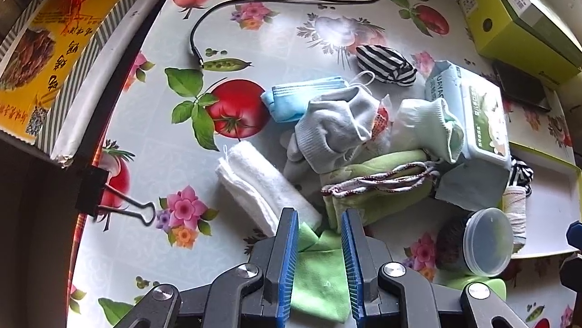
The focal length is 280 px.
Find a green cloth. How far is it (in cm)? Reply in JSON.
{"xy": [319, 293], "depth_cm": 22.5}
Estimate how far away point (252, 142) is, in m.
0.268
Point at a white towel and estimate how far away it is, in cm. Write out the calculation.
Location: (247, 174)
Endpoints: (248, 213), (285, 178)
Apparent size = √((285 − 248)² + (213 − 178)²) = 51 px
Real size ≈ 4.4 cm
Distance = focal length × real size ÷ apparent size = 280 × 4.4 ÷ 51 = 24.2 cm
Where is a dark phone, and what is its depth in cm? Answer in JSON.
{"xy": [518, 86], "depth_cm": 40.0}
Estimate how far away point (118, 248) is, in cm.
20.2
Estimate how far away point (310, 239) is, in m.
0.227
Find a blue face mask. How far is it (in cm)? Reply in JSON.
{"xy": [287, 100], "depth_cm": 24.4}
